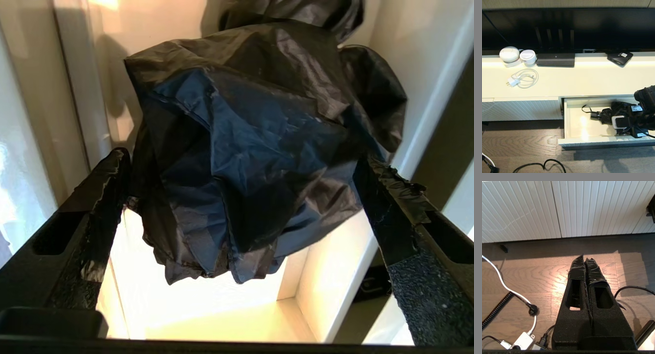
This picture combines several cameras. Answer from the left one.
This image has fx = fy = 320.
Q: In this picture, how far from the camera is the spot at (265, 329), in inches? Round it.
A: 15 inches.
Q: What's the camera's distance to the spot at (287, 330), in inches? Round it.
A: 15 inches.
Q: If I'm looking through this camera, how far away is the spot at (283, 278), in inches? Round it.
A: 15 inches.
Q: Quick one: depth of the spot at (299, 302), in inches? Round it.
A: 15 inches.
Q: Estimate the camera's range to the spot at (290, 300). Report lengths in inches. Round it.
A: 16 inches.
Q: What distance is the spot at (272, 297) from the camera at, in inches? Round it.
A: 16 inches.
